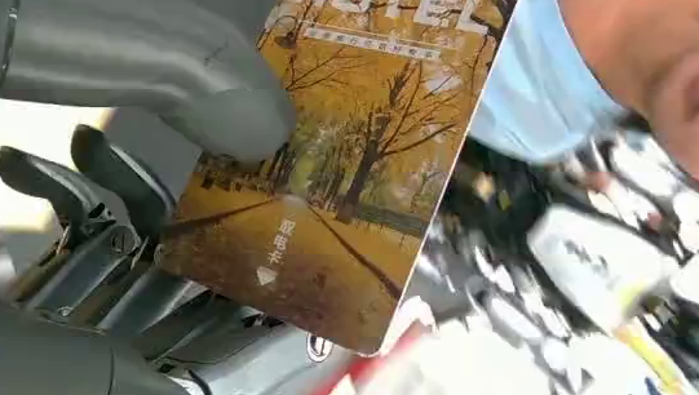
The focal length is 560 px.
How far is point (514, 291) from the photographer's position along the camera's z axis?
6.282ft

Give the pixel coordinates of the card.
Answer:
(343, 142)

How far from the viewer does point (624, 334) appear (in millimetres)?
1744

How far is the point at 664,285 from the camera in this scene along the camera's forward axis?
1.695 meters

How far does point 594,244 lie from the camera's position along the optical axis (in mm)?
1722

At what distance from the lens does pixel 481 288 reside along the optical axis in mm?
1982

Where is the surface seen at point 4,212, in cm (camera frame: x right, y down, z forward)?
(-30.8, 1.3, 46.6)

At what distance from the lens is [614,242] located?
1696 mm

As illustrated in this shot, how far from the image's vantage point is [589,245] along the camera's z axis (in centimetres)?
173.1

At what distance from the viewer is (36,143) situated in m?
0.453
